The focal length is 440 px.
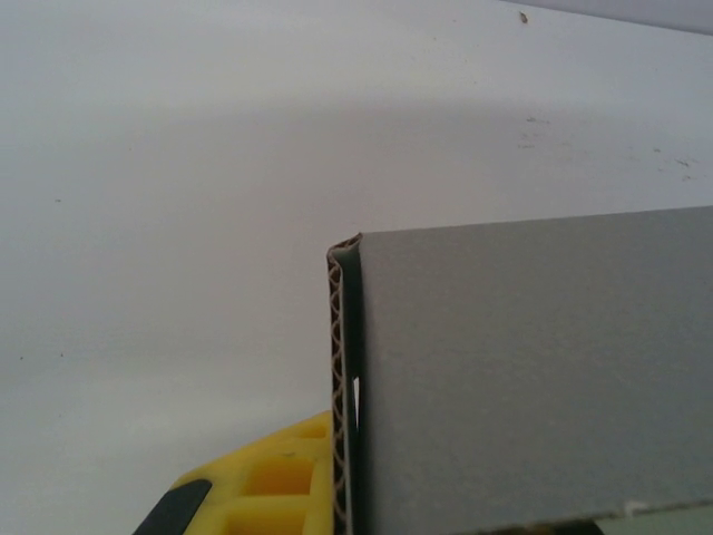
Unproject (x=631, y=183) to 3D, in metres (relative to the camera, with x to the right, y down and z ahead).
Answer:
(0.224, -0.068, 0.348)

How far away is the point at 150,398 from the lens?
203 mm

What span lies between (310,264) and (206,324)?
65 mm

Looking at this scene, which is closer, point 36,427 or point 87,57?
point 36,427

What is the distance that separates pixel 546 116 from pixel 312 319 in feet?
0.857

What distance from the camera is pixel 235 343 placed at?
222mm

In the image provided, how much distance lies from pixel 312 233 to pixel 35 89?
0.178 metres

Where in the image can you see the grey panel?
[524, 369]

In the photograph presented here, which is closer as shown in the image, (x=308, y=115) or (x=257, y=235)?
(x=257, y=235)

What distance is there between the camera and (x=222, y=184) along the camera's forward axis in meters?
0.255

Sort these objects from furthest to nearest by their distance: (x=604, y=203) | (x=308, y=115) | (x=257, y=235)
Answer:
(x=604, y=203) > (x=308, y=115) > (x=257, y=235)

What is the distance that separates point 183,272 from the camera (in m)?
0.229

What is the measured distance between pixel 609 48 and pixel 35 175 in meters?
0.483

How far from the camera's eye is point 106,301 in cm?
21.4

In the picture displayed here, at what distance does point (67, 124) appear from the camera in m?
0.245

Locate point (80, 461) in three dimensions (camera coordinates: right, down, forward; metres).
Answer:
(-0.117, 0.084, 0.186)

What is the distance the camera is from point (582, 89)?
379 millimetres

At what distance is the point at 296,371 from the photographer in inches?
8.83
